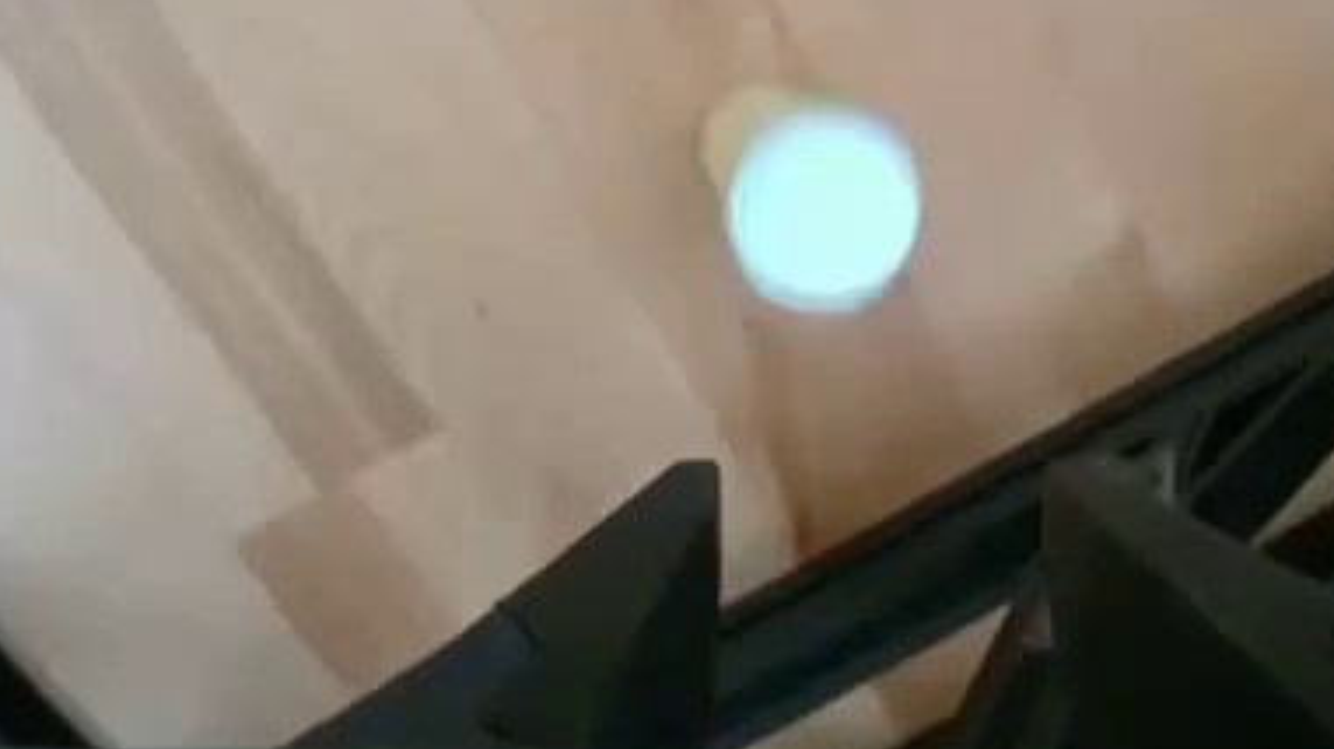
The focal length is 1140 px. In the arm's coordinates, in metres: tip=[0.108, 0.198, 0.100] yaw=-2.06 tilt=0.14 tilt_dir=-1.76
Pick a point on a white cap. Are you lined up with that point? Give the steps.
White cap: pixel (824, 187)
Where the gripper would land: (779, 228)
Gap right in the picture ≈ -0.001 m
Gap up in the picture ≈ 0.020 m
Picture right, in the arm's axes = (cos(yaw), sin(yaw)) = (cos(-2.06), sin(-2.06)) = (-0.470, -0.883)
Picture up, in the arm's axes = (-sin(yaw), cos(yaw)) = (0.883, -0.470)
Move = gap right × picture right + gap up × picture up = -0.001 × (-0.470, -0.883) + 0.020 × (0.883, -0.470) = (0.018, -0.009) m
New position = tip + move = (0.108, 0.198) + (0.018, -0.009) = (0.126, 0.189) m
Length of the move = √(0.018² + (-0.009)²) = 0.02012 m
Lined up (within 0.02 m)? 0.02012 ≥ 0.02, so no
